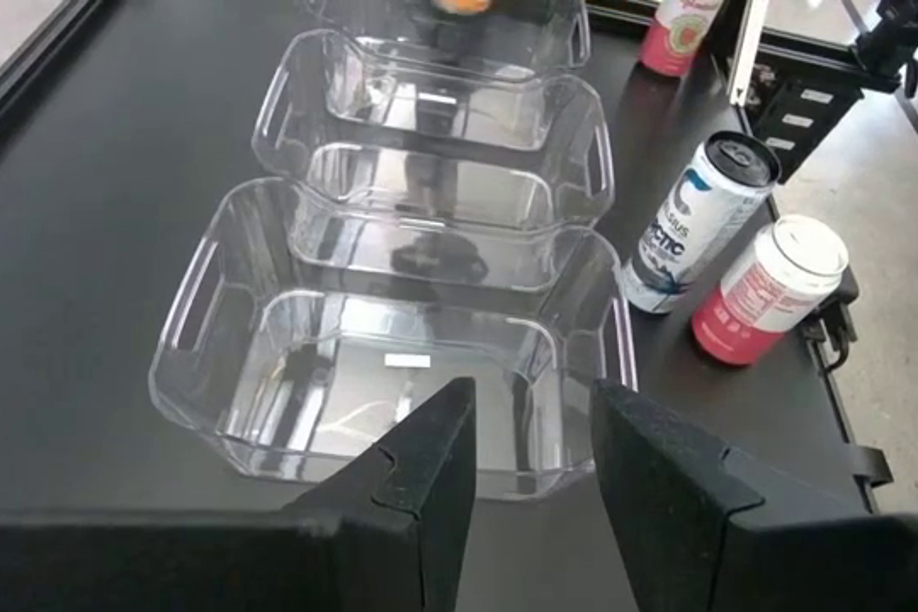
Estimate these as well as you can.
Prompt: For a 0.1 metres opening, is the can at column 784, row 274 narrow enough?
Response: yep

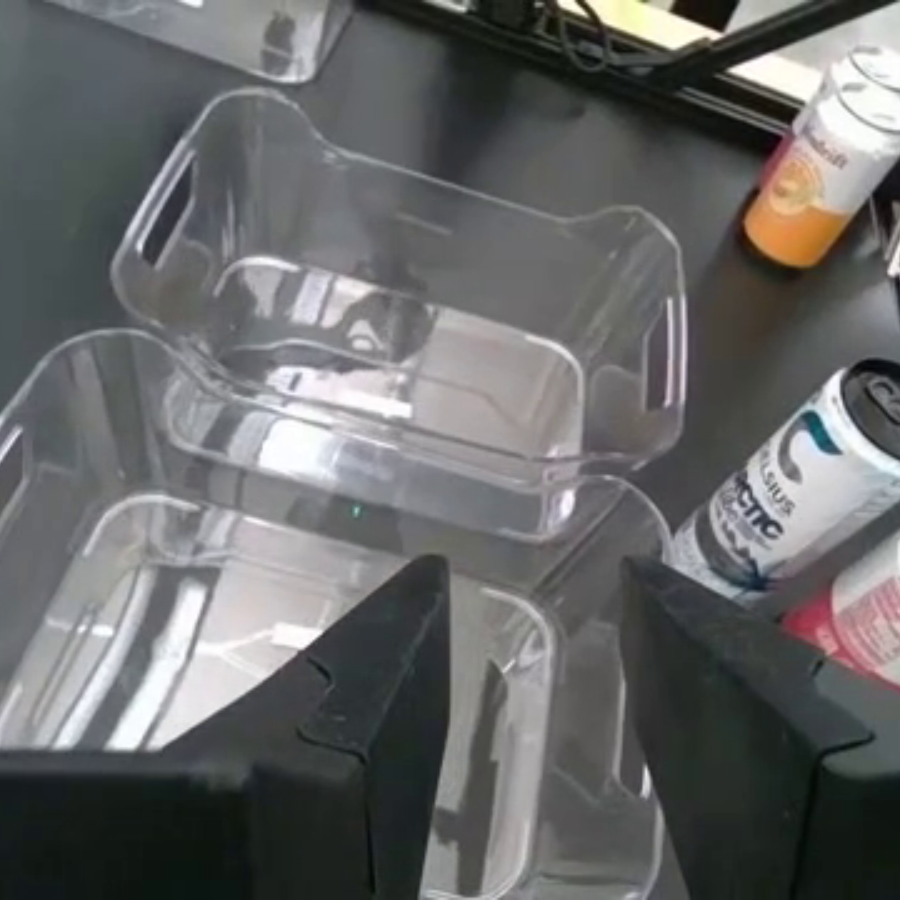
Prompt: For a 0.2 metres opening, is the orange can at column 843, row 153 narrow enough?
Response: yep

